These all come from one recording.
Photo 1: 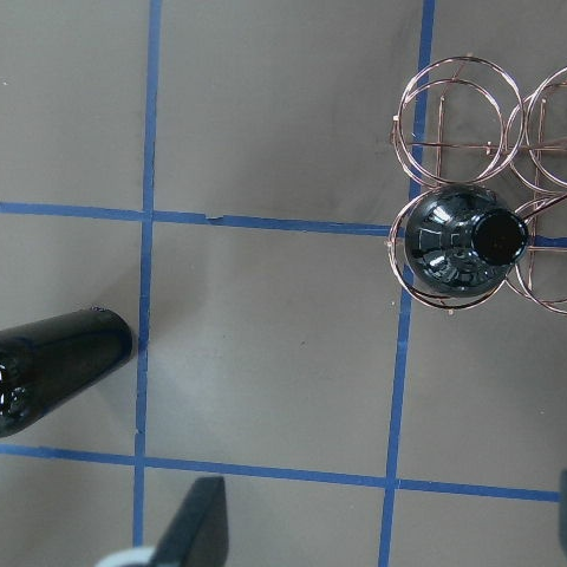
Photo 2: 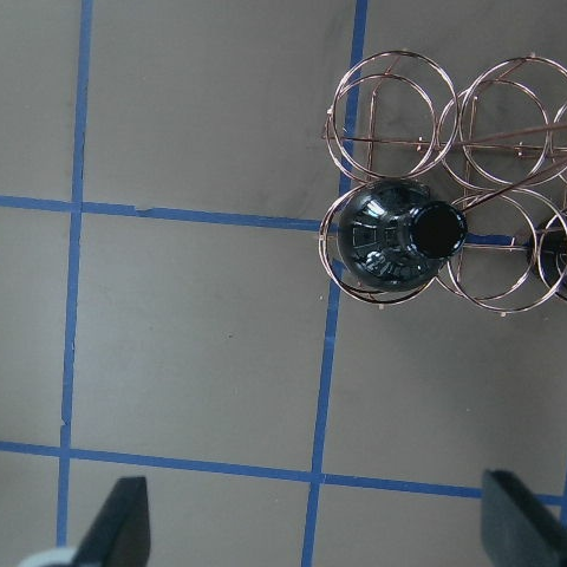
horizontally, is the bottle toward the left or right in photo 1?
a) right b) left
b
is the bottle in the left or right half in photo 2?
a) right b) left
a
